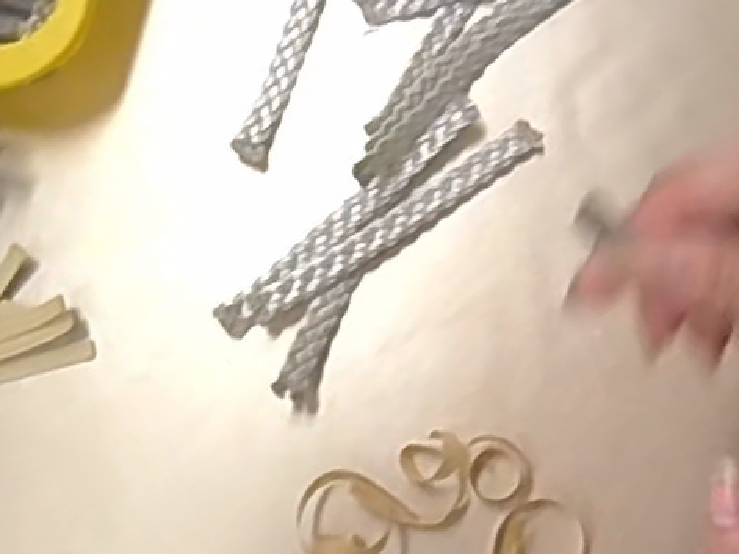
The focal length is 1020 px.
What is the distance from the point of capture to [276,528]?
399 millimetres

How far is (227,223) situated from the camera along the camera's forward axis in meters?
0.425

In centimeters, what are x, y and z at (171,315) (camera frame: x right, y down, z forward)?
(-7.9, 1.5, 41.7)

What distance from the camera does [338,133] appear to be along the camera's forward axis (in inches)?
16.78

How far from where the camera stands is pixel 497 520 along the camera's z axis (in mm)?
387

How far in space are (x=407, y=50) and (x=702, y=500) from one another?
0.215m

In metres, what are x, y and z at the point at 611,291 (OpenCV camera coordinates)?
(0.064, 0.004, 0.268)

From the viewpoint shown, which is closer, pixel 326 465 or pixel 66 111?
pixel 326 465

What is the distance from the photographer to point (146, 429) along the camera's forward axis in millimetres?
409

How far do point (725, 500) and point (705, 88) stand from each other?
0.636 feet

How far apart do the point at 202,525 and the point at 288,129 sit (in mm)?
163

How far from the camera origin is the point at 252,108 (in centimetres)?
43.3

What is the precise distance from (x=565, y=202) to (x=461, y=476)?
0.117 metres

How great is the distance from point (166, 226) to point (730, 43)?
0.246 m

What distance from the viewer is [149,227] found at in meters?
0.427

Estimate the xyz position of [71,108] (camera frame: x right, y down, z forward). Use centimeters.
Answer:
(-12.9, -7.4, 44.5)

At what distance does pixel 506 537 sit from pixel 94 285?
192mm

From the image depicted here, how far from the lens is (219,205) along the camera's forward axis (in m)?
0.427

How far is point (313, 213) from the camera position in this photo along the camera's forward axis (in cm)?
42.1
